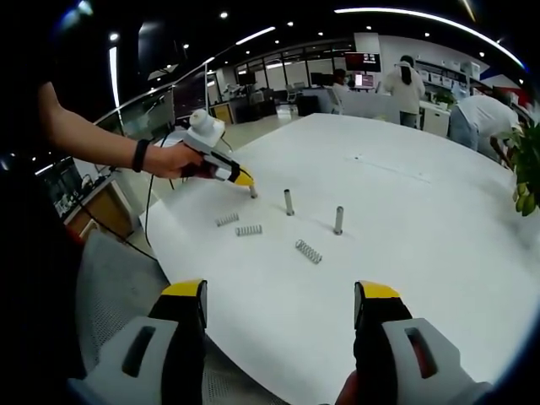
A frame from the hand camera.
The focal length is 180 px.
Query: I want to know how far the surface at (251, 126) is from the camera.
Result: It's about 4202 mm away.
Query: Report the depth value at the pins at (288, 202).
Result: Around 347 mm.
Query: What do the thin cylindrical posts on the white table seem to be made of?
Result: They seem to be made of shiny, silver-coloured metal.
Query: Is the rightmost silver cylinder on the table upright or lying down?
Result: Upright
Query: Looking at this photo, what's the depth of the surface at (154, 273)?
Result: I'd estimate 298 mm.
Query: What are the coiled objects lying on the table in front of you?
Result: Metal springs
